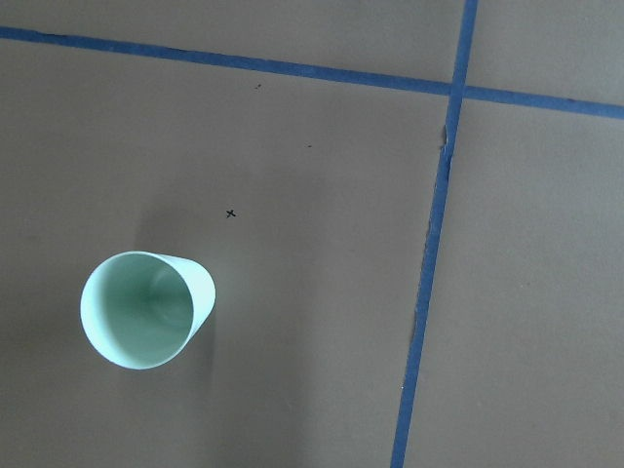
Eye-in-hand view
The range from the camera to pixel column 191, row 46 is 373 millimeters.
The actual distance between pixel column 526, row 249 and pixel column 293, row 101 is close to 221 millimeters.
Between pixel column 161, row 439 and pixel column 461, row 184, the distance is 323 millimeters.
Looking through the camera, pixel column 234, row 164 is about 371 millimeters away.
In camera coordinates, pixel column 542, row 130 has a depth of 356 millimeters.
